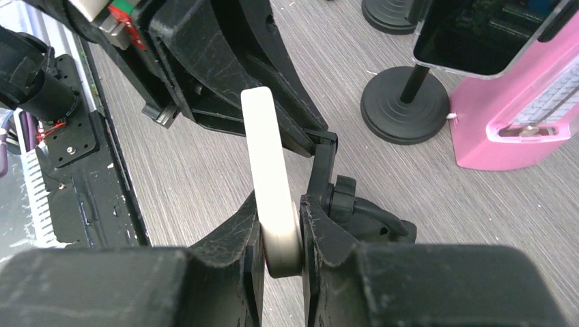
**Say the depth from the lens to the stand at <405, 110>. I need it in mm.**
About 374 millimeters

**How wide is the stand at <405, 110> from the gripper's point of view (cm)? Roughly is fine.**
About 11 centimeters

